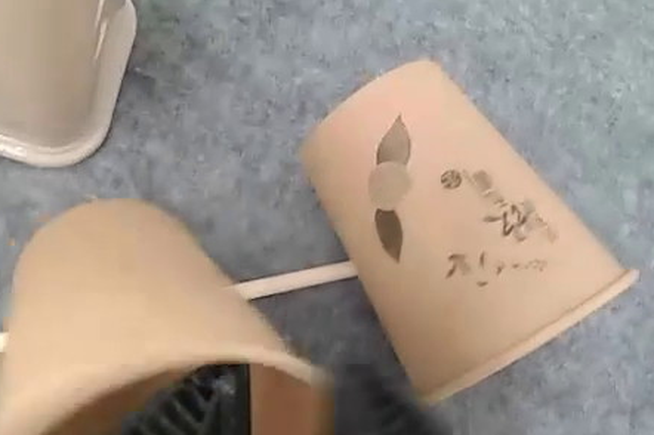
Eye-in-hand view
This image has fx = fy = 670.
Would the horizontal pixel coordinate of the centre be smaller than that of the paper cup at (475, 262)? yes
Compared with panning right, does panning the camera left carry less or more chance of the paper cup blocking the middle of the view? less
